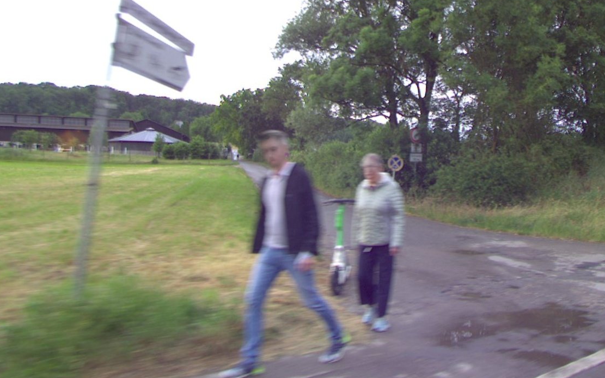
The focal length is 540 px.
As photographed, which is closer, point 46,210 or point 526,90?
point 46,210

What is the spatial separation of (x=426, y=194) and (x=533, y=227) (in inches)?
316

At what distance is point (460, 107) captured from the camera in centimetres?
2366

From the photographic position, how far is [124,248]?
9.22m

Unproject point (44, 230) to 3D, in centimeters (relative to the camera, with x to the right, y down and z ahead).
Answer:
(-494, 76, 1090)

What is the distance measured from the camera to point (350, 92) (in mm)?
20400

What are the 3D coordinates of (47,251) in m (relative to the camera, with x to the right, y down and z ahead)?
(-3.86, 0.92, 8.60)

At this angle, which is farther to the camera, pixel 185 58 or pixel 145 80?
pixel 185 58

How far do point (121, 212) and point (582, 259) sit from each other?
444 inches

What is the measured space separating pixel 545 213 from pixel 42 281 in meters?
11.9

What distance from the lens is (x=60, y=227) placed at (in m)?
11.2

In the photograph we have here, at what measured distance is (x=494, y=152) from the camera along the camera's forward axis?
19326mm

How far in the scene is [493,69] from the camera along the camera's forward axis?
18.0 metres

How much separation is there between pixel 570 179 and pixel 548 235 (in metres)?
4.46

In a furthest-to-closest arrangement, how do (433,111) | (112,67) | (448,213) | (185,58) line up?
1. (433,111)
2. (448,213)
3. (185,58)
4. (112,67)

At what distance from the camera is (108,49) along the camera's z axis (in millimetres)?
4694

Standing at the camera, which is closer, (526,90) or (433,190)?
(526,90)

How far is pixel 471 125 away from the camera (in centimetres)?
2184

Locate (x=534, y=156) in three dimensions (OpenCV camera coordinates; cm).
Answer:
(762, -102, 1715)

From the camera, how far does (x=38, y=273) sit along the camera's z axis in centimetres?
716

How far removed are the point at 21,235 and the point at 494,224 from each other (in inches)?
427

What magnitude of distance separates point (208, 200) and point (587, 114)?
45.2ft

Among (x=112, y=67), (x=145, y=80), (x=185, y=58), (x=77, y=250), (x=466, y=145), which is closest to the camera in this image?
(x=112, y=67)
